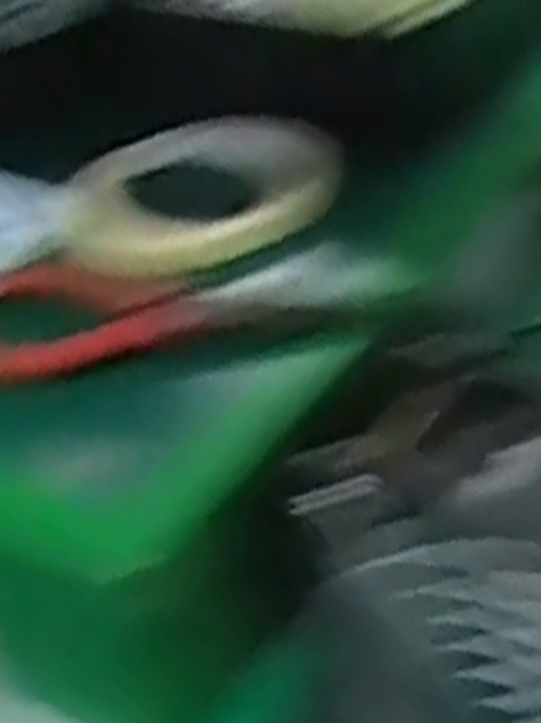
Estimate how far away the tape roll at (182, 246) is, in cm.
52.7
